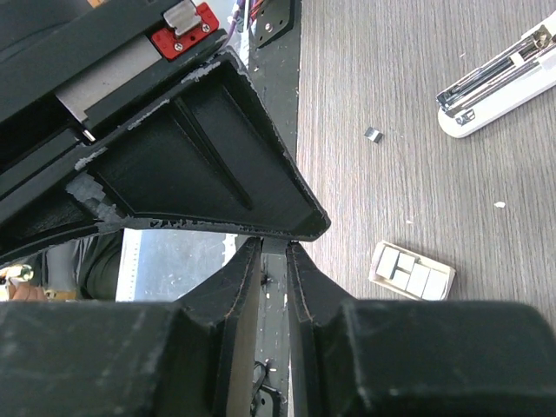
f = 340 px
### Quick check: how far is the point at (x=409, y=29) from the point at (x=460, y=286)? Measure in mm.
roughly 211 mm

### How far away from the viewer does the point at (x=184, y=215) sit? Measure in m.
roughly 0.119 m

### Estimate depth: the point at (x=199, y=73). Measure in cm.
roughly 10.2 cm

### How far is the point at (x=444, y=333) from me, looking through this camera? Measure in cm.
roughly 3.2 cm

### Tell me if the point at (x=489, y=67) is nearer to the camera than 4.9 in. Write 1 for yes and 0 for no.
0

